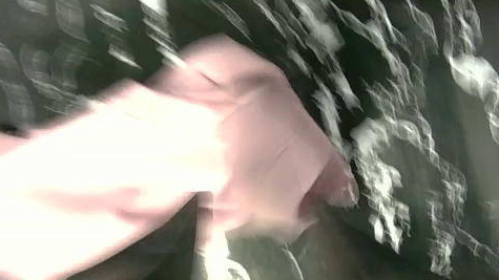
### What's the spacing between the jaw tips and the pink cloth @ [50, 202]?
The gap is 0.210 m.

